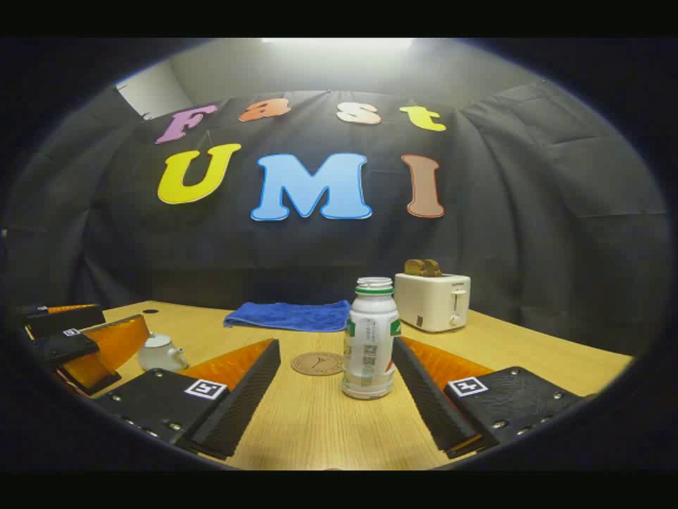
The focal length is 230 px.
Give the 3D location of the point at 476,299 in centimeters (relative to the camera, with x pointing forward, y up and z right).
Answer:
(66.7, -15.6, 46.2)

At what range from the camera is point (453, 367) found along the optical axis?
0.095 m

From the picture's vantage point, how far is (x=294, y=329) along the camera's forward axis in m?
0.469

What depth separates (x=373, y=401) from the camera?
7.98 inches

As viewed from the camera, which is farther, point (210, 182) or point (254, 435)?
point (210, 182)

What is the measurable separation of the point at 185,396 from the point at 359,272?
62.9cm

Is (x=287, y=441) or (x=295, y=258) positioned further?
(x=295, y=258)

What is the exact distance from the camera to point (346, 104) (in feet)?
2.337

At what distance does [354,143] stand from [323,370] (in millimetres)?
738

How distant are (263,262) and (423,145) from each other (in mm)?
709

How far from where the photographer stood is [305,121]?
697 mm

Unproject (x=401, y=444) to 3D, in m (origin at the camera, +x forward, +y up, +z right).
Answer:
(0.125, -0.178, 0.057)

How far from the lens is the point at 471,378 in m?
0.074

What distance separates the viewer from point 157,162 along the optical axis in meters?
0.668

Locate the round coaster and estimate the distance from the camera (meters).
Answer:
[317, 363], 0.307 meters

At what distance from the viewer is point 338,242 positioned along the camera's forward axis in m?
0.672

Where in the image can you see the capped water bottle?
(369, 338)

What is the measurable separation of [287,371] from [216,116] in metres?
1.033

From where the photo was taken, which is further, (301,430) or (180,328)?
(180,328)
